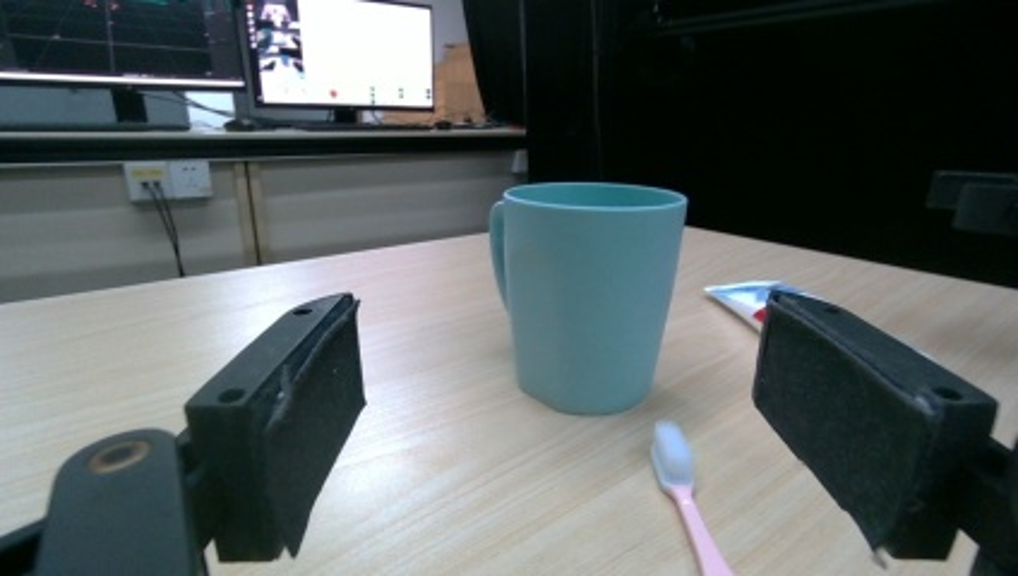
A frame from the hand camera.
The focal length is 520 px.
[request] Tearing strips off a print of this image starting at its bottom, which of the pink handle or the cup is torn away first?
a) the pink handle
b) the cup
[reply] a) the pink handle
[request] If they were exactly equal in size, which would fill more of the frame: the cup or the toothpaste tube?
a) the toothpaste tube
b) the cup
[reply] b) the cup
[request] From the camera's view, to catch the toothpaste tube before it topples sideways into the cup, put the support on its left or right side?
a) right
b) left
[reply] b) left
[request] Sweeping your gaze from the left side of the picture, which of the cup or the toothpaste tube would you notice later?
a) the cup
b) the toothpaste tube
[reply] b) the toothpaste tube
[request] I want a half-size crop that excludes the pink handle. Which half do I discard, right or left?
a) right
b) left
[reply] a) right
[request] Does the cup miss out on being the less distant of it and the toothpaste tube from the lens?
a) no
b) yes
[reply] a) no
